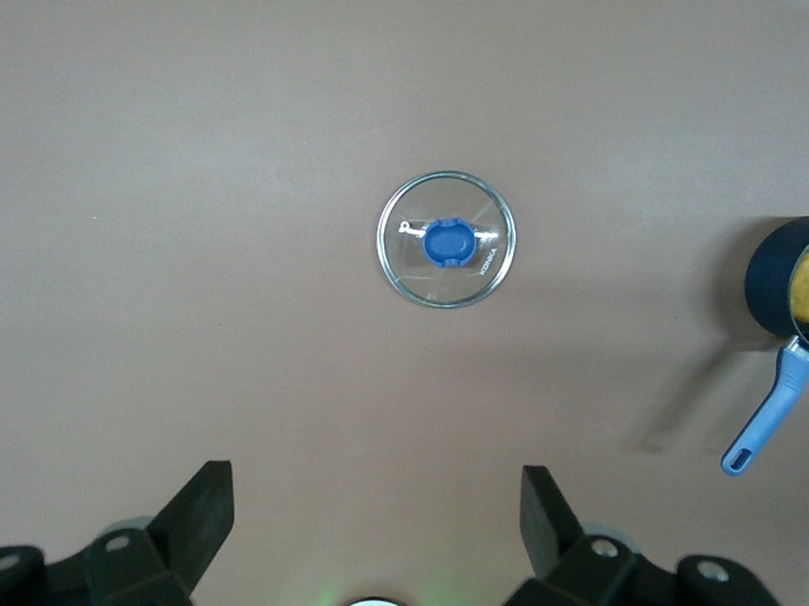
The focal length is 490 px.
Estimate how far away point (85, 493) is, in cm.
68.7
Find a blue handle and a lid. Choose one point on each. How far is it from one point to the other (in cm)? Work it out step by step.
Blue handle: pixel (746, 457), depth ≈ 57.7 cm
Lid: pixel (445, 234), depth ≈ 56.3 cm
Gap in the image plane ≈ 44.5 cm
Depth gap = 57.7 - 56.3 = 1.4 cm
Total distance = sqrt(gap in the image plane^2 + depth gap^2) = sqrt(44.5^2 + 1.4^2) = 44.5 cm
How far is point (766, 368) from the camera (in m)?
0.65
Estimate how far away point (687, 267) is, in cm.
62.5
